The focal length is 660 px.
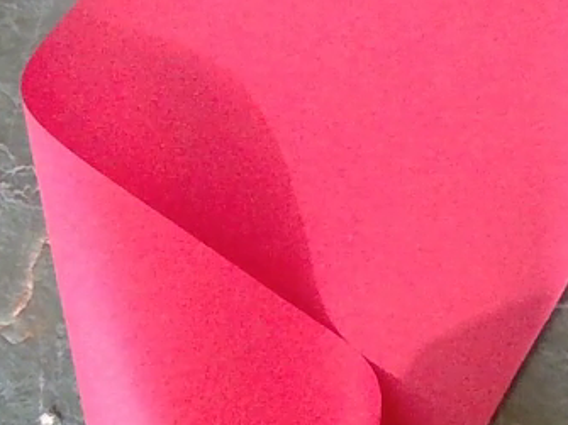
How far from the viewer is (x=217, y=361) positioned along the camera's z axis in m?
0.102

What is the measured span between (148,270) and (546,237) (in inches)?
2.47

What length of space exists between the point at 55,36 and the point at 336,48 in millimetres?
63

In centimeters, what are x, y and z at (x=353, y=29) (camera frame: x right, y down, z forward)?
(1.0, -2.6, 9.5)

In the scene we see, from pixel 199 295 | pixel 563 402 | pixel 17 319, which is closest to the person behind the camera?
pixel 563 402

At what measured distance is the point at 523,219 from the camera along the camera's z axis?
80 mm

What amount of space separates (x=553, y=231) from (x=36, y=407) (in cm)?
10.9

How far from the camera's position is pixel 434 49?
8.7cm

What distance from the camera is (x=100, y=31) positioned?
0.408 ft

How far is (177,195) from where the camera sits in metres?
0.111

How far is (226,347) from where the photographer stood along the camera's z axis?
10.2cm

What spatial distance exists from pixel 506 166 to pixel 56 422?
10.2cm

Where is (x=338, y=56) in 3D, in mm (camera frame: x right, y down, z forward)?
(8, -22, 96)

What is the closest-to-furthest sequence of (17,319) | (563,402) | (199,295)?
(563,402) → (199,295) → (17,319)

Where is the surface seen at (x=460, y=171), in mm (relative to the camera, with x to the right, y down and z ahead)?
(23, -5, 85)

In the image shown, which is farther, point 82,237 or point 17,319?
point 17,319

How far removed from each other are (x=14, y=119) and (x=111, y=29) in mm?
38

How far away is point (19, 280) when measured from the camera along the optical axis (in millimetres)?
145

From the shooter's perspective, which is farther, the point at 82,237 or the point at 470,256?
the point at 82,237

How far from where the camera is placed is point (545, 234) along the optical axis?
79 millimetres

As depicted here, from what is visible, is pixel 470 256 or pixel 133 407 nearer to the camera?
pixel 470 256

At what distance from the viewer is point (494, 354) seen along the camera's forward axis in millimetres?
83
